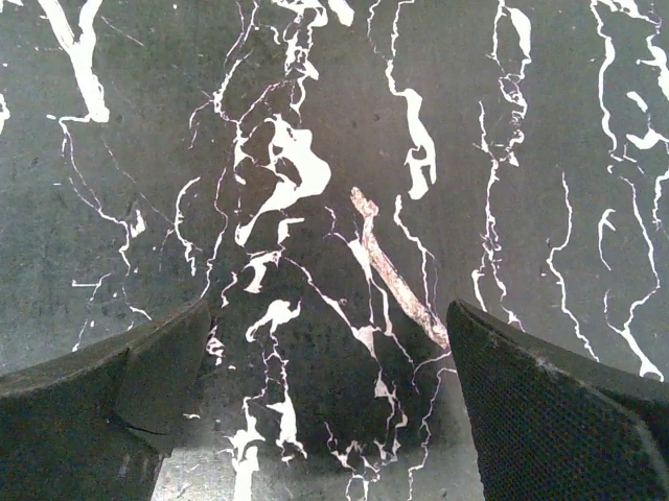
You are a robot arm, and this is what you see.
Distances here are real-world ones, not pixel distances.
The direct distance between the point at (236, 126) and the point at (157, 166) works out to 0.04 m.
Measured point to point, the point at (455, 382) and the point at (329, 136) are 0.11 m apart.
Measured in 3D, the distance from the point at (568, 343) to the point at (279, 289) is 0.12 m.
The point at (329, 136) is at a depth of 0.18 m.
The z-distance from the camera to the point at (157, 166) is 0.17 m.
